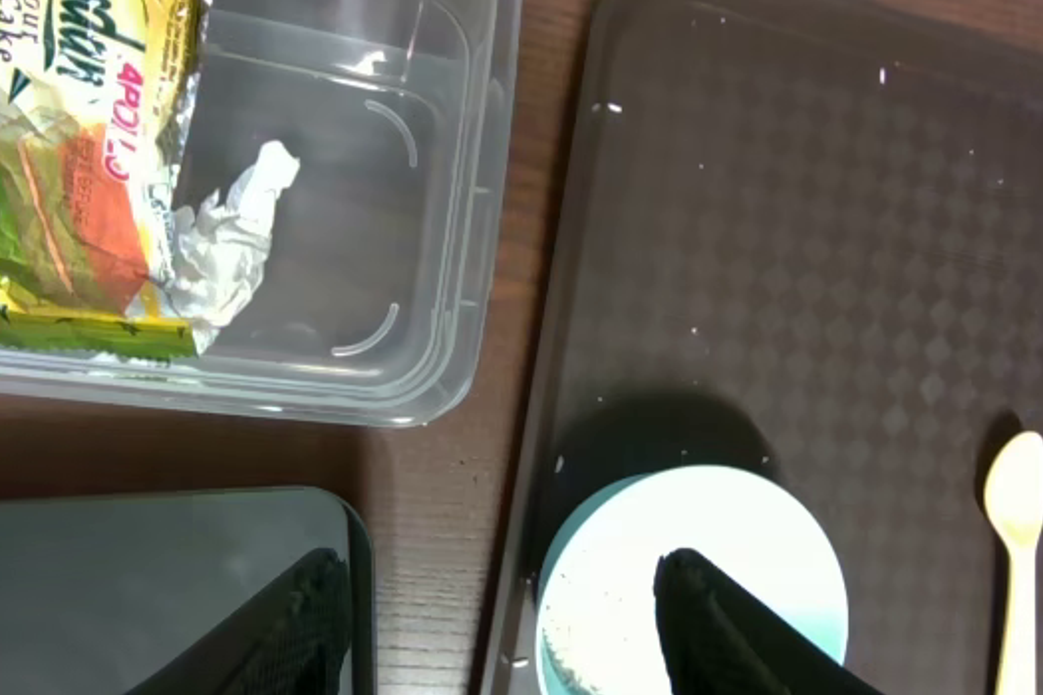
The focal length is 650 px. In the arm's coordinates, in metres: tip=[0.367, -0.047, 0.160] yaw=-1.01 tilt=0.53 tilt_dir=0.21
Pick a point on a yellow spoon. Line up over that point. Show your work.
Yellow spoon: at (1018, 473)
Spot straight below the gripper: (412, 451)
Error right in the picture ≈ 0.281 m
Error up in the picture ≈ -0.011 m
Picture right, in the arm's axes = (cos(yaw), sin(yaw)) = (cos(-1.01), sin(-1.01)) = (0.532, -0.847)
Picture up, in the arm's axes = (-sin(yaw), cos(yaw)) = (0.847, 0.532)
Move = error right * picture right + error up * picture up = 0.281 * (0.532, -0.847) + (-0.011) * (0.847, 0.532) = (0.140, -0.244) m
New position = tip + move = (0.367, -0.047) + (0.140, -0.244) = (0.507, -0.291) m
Distance to move = sqrt(0.140^2 + (-0.244)^2) = 0.281 m
Lined up before moving (within 0.02 m)? 0.281 >= 0.02, so no
